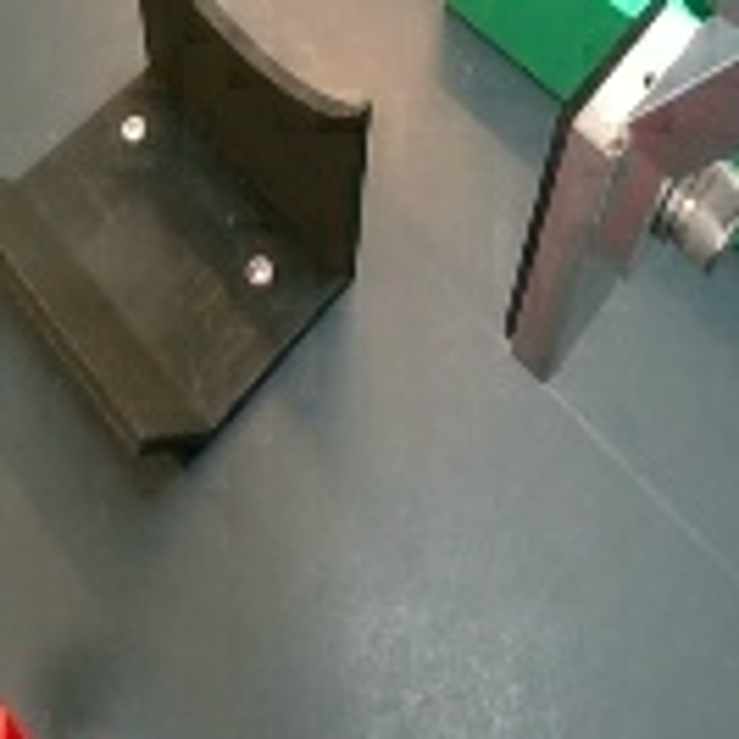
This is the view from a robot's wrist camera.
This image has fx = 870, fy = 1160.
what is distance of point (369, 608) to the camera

Around 29.4 cm.

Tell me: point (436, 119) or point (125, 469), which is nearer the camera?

Point (125, 469).

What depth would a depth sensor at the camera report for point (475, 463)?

Around 31.8 cm.

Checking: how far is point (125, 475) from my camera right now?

Around 30.4 cm.

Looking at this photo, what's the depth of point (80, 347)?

Around 28.1 cm.

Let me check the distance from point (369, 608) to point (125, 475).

Around 9.2 cm.

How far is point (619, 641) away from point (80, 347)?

Around 19.2 cm.

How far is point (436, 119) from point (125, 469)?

Around 17.6 cm.

